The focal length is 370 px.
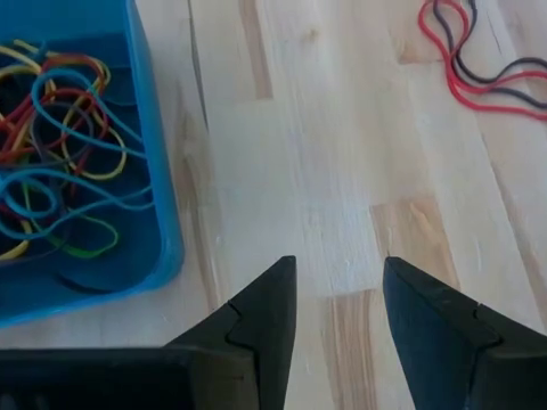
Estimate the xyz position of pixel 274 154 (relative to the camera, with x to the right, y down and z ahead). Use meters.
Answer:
(0.001, -0.031, 0.230)

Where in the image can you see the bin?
(157,205)

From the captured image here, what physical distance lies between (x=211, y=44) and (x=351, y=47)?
3.72 inches

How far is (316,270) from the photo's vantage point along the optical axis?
0.692 feet

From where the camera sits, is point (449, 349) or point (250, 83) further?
point (250, 83)

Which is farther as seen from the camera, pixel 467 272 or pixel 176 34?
pixel 176 34

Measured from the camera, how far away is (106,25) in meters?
0.244

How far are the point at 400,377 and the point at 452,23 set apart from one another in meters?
0.242

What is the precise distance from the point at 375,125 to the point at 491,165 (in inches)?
3.16

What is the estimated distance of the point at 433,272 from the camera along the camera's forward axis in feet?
0.688

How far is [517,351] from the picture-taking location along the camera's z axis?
2.07 inches

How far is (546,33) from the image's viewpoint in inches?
9.95

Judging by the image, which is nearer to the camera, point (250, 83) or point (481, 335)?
point (481, 335)

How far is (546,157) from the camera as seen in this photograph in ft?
0.748

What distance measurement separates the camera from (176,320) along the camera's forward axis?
205 mm

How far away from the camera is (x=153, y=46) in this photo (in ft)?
0.820

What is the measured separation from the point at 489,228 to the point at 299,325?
0.131 m

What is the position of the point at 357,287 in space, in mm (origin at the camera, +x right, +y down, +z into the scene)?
(48, 48, 208)
